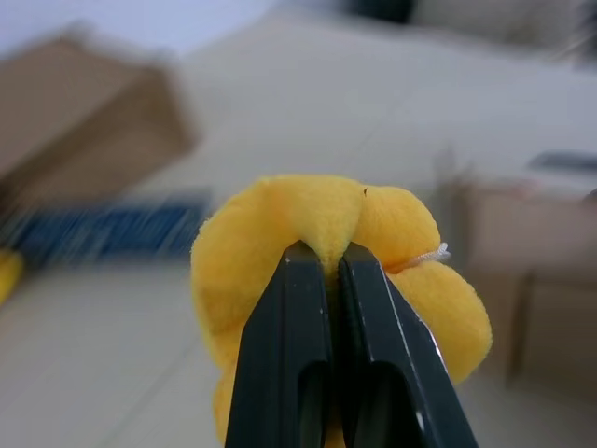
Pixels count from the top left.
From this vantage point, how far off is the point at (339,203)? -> 10 cm
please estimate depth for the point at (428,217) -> 12 cm
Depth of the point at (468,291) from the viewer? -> 10 cm
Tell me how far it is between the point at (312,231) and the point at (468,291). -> 5 cm
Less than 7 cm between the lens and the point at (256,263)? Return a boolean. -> false
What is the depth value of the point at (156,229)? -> 28 cm
